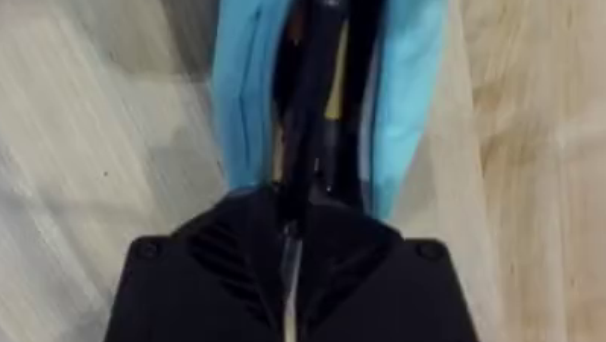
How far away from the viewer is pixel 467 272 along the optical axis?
1.153 ft

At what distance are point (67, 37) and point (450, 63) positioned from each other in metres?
0.185

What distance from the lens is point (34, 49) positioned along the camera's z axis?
0.241m

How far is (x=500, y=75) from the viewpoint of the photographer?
0.296 metres

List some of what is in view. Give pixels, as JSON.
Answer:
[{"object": "dark pen", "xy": [327, 40]}]

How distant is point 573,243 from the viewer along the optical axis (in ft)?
1.181

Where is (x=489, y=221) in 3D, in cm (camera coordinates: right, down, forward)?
(11.2, 3.0, 33.7)

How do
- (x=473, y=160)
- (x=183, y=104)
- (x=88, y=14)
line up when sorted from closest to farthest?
(x=88, y=14) → (x=183, y=104) → (x=473, y=160)

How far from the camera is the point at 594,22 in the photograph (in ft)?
0.961

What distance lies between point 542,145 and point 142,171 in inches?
8.74

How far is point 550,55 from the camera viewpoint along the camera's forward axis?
0.296m

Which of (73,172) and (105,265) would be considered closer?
(73,172)

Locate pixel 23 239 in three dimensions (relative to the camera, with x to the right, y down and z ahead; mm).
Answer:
(-143, 35, 280)

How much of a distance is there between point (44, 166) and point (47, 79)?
4.4 cm

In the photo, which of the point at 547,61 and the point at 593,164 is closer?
the point at 547,61

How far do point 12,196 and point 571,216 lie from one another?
1.048 ft

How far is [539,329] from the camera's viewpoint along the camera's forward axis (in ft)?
1.275

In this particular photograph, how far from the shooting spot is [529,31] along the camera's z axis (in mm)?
287
